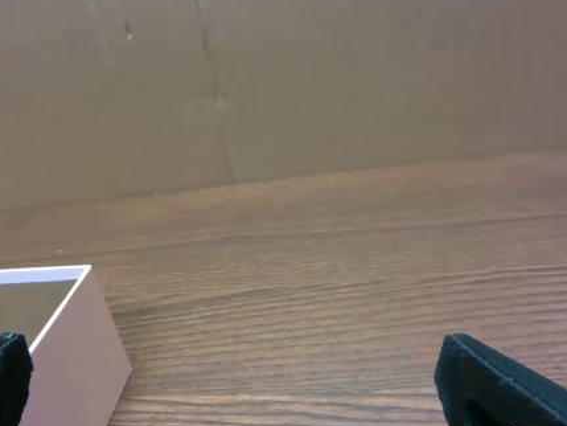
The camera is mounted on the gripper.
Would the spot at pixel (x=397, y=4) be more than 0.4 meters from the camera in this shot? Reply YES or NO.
YES
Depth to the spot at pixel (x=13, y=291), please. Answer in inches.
12.1 inches
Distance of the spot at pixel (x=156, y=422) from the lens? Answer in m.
0.295 meters
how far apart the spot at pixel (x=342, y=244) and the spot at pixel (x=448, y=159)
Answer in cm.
24.8 centimeters
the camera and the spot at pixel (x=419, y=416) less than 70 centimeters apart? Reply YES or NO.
YES
